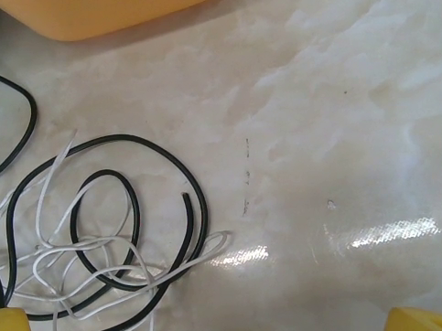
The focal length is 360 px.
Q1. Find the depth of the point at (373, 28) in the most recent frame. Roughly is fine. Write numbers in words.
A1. Eighteen centimetres.

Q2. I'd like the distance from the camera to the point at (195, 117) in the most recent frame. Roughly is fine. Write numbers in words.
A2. Nineteen centimetres.

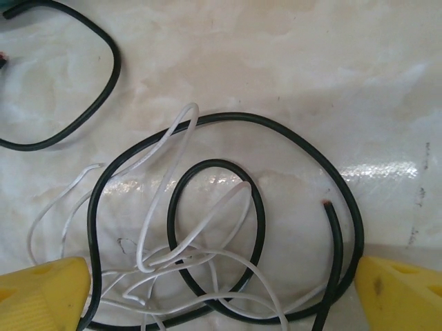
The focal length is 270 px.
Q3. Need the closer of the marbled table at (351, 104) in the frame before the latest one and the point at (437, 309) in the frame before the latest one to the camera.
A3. The point at (437, 309) in the frame before the latest one.

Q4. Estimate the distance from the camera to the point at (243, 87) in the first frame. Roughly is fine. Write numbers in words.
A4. Nineteen centimetres.

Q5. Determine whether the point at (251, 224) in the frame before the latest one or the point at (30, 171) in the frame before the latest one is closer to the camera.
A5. The point at (251, 224) in the frame before the latest one.

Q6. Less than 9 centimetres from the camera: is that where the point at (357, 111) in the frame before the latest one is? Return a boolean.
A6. False

